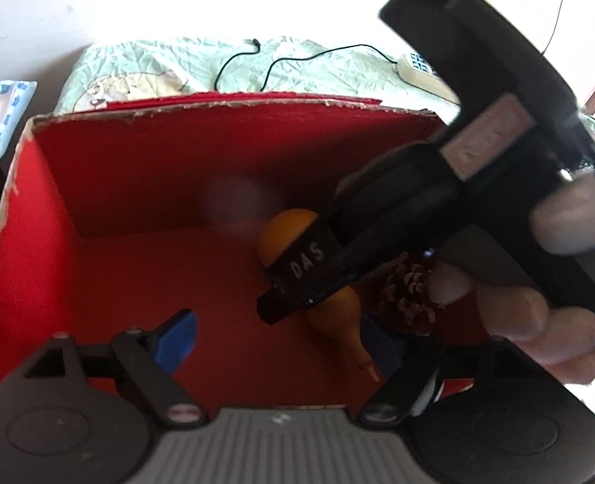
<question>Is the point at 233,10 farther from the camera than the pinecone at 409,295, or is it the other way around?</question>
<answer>point at 233,10</answer>
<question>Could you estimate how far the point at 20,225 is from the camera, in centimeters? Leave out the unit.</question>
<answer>12.9</answer>
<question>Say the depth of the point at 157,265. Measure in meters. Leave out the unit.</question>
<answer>0.247</answer>
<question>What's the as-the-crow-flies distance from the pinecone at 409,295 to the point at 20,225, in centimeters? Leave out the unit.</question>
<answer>25.9</answer>
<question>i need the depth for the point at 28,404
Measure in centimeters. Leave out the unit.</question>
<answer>4.8</answer>
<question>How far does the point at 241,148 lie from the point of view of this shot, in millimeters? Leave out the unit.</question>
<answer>217</answer>
